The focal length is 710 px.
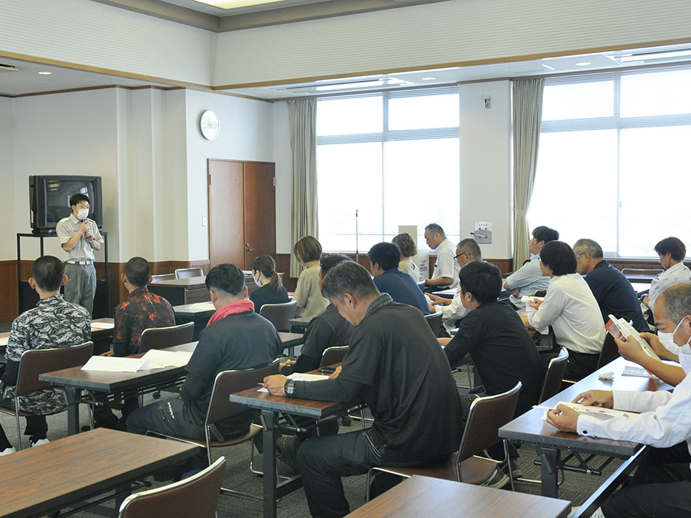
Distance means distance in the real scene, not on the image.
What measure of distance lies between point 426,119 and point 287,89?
1972mm

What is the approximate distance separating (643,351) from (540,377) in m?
0.83

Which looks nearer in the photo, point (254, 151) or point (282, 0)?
point (282, 0)

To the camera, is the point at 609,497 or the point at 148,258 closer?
the point at 609,497

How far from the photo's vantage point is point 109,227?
9.34 meters

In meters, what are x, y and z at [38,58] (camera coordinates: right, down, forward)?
(-3.18, -2.08, 7.40)

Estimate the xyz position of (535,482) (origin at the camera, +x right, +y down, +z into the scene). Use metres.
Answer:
(1.06, 1.25, 3.95)

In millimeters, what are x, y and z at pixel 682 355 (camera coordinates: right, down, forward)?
(1269, 365, 2668)

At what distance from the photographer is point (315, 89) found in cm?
980

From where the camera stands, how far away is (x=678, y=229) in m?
8.44

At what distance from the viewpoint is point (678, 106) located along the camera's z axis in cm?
836

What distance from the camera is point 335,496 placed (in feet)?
10.4

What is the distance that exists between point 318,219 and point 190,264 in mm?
2233

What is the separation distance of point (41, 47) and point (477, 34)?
4.63 meters

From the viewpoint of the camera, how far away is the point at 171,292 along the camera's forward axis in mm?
7546

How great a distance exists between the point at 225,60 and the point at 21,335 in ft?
19.8

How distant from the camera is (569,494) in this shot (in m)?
3.91

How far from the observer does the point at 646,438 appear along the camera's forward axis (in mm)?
2369

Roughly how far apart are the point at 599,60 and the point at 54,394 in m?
6.58

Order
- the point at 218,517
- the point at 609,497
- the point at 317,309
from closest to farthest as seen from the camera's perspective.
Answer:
1. the point at 609,497
2. the point at 218,517
3. the point at 317,309

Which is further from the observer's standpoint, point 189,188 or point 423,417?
point 189,188

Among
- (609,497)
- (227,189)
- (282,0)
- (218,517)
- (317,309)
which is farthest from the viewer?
(227,189)

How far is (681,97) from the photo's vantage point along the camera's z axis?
328 inches
